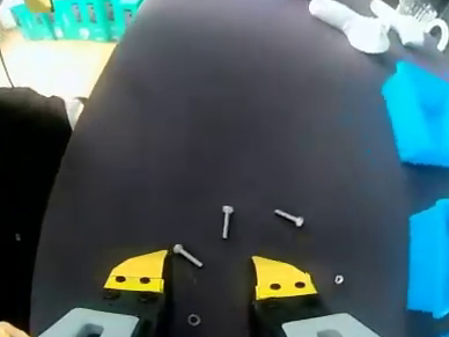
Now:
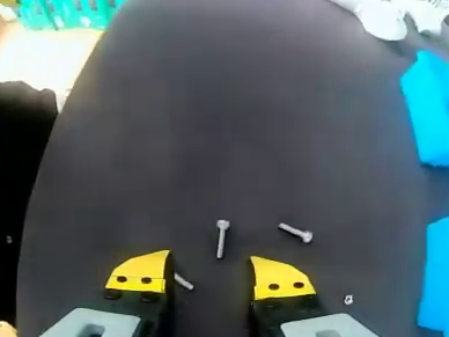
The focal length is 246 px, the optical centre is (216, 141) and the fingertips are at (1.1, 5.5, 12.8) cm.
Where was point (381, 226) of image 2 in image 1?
[367, 218]
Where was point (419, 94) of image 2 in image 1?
[399, 101]
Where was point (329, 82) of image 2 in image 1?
[318, 92]
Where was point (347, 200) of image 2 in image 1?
[335, 195]
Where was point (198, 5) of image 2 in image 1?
[202, 23]
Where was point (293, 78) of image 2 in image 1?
[285, 88]
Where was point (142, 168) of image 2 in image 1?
[155, 167]
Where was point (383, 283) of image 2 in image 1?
[372, 270]
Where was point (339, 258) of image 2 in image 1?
[330, 246]
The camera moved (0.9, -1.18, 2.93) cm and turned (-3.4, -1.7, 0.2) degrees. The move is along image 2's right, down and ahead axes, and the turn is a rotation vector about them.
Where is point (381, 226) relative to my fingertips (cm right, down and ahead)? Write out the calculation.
Match in image 1: (367, 218)
Lens distortion: too large to triangulate
Depth by eye ≈ 16.6 cm
Right of the camera ≈ 14.0 cm
Down from the camera ≈ 7.2 cm
From the fingertips = (right, down, depth) − fingertips = (14.0, 7.2, 16.6) − (1.1, 5.5, 12.8) = (12.9, 1.7, 3.8) cm
Between the fingers? no
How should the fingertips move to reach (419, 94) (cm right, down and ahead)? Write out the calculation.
Match in image 1: (399, 101)
Lens distortion: too large to triangulate
Depth by eye ≈ 19.9 cm
Right of the camera ≈ 22.4 cm
Down from the camera ≈ -5.2 cm
From the fingertips = (right, down, depth) − fingertips = (22.4, -5.2, 19.9) − (1.1, 5.5, 12.8) = (21.3, -10.7, 7.1) cm
Between the fingers? no
